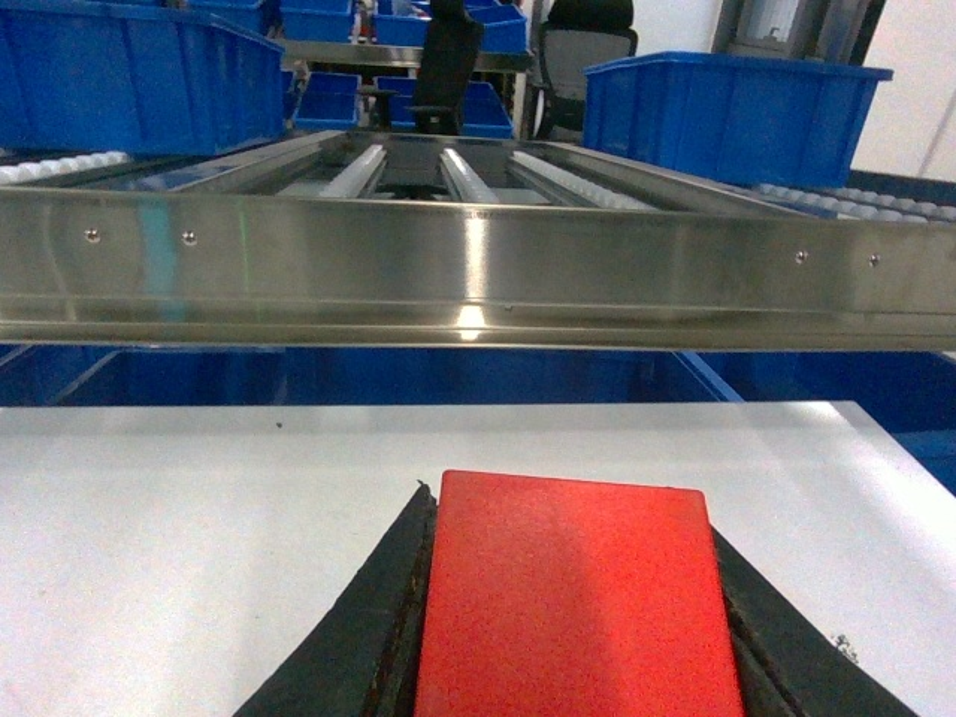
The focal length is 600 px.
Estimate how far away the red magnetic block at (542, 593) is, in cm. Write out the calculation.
Real size ≈ 3.5 cm
Opposite edges: (427, 593), (723, 593)
Size in the image = 723 - 427 = 296 px
Depth = focal length * real size / size in the image = 600 * 3.5 / 296 = 7.1 cm
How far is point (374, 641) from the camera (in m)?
0.06
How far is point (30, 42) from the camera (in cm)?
74.0
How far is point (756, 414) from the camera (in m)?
0.53
